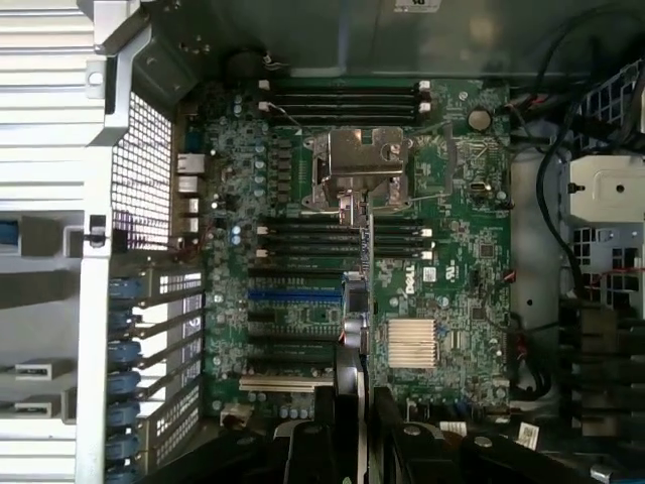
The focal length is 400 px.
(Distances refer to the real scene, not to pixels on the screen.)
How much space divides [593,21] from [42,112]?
0.506m

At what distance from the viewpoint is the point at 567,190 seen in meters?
0.288

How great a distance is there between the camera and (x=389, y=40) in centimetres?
31.8

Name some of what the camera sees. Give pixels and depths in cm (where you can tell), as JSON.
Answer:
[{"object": "motherboard", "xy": [454, 253], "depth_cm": 36.9}, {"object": "gpu", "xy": [355, 323]}]

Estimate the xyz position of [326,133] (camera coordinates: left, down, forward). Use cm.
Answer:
(-0.4, -10.6, 37.1)

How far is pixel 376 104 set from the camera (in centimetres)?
37.4

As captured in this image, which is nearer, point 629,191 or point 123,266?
point 123,266

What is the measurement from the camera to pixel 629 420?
0.946ft

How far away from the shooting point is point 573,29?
291 millimetres

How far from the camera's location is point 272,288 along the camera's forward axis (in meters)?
0.374

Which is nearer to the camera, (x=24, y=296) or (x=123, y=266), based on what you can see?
(x=123, y=266)

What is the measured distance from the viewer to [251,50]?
33.8cm

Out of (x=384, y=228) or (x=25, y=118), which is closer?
(x=384, y=228)

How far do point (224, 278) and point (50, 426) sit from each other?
0.779ft

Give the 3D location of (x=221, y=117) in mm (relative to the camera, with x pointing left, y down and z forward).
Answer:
(96, -124, 380)

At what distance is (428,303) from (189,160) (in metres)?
0.251

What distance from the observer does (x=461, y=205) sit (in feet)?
1.213

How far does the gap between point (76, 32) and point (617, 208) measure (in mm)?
528
